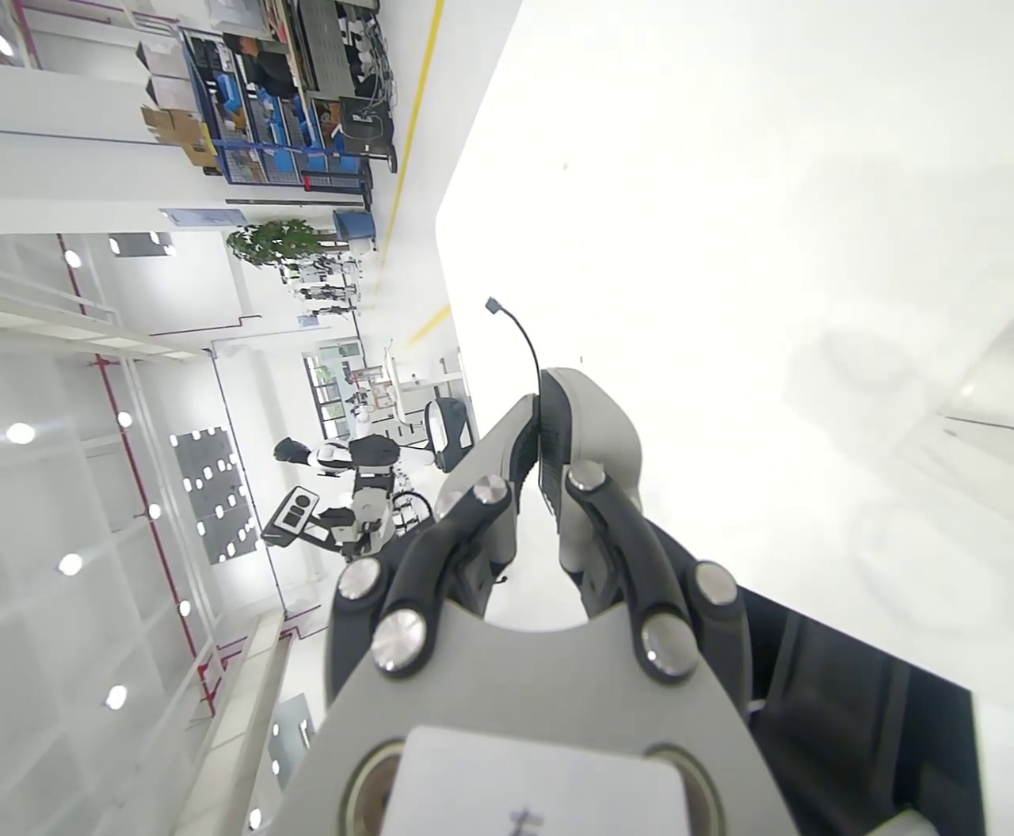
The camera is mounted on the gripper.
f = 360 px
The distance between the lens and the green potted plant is 16.5 feet.
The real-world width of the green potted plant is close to 2.0 feet.
